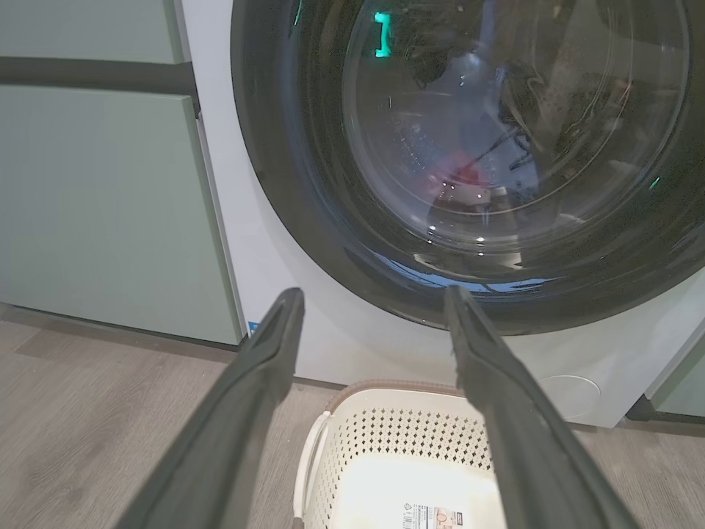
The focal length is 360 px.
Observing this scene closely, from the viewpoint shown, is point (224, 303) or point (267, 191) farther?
point (224, 303)

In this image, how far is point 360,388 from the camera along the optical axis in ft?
1.56

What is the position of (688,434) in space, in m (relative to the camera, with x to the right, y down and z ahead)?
(0.571, 0.292, 0.558)

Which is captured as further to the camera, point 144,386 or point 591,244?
point 144,386

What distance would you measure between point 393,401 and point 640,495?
39.4cm

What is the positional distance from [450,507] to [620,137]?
0.49 meters

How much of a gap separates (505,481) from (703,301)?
48.7 cm

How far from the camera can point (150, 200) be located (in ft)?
1.54

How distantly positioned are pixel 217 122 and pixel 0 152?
0.33 meters

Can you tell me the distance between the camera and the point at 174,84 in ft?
1.23

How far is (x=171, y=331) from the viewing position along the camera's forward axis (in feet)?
2.10

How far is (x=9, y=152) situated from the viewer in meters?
0.47

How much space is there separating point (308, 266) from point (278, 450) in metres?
0.30

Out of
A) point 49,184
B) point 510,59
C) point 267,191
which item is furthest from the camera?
point 49,184

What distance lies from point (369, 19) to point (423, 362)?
1.438 ft

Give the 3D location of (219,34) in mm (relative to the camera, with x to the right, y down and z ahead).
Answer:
(-122, -209, 330)

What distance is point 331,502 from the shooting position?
476mm

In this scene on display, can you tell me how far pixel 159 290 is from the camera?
576mm

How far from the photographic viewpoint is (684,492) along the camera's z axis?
485mm

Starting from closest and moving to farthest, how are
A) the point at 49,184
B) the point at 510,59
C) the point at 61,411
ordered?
the point at 510,59 < the point at 49,184 < the point at 61,411

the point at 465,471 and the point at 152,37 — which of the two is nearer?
the point at 152,37

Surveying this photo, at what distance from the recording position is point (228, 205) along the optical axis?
44.5cm

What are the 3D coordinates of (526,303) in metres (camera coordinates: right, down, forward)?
(0.192, 0.044, 0.388)
